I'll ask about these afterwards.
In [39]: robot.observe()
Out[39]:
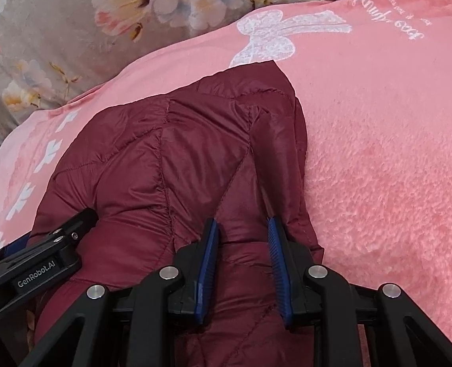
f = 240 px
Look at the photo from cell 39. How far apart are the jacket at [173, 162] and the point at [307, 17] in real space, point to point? Approximately 448mm
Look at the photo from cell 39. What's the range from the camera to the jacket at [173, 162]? Approximately 139mm
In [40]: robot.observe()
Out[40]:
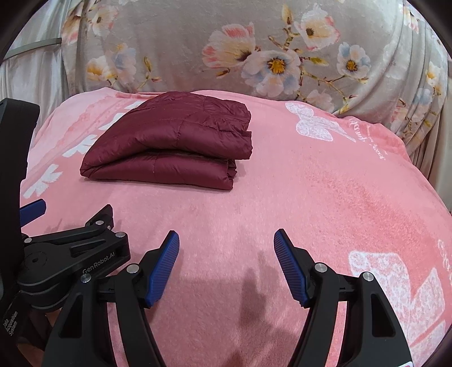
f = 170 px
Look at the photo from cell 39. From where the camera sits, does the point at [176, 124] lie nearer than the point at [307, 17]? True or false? True
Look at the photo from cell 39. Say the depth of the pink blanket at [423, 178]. Approximately 117mm
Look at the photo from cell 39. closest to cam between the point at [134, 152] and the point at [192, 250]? The point at [192, 250]
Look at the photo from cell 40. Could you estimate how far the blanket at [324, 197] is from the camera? Approximately 218mm
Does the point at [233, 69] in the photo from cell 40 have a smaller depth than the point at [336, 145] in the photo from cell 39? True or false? False
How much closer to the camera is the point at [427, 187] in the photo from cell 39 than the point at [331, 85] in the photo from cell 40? 385mm
